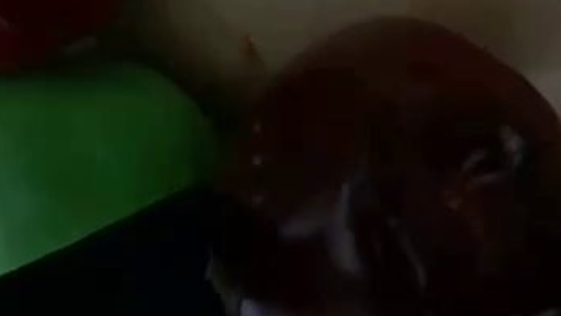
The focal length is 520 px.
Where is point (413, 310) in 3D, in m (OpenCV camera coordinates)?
(0.022, 0.025, 0.085)

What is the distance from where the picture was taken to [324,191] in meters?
0.089

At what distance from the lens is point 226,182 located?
4.08 inches

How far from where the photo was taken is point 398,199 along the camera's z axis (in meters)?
0.085

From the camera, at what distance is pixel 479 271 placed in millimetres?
84

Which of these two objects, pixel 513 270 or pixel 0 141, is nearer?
pixel 513 270

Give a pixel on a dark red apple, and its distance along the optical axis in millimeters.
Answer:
(394, 208), 85 millimeters

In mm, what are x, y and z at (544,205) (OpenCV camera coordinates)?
(46, 9, 87)

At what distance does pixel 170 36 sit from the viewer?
15.1 cm

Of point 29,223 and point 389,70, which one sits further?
point 29,223

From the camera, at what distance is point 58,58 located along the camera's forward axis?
0.136m

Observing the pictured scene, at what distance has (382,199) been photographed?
0.085 metres

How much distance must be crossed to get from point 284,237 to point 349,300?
1.5 cm

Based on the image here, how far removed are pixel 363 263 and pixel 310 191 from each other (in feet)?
0.049

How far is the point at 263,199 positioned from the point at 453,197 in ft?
0.110

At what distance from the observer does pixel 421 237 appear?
84 mm

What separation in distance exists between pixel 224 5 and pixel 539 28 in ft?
0.263

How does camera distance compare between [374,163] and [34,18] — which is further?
[34,18]
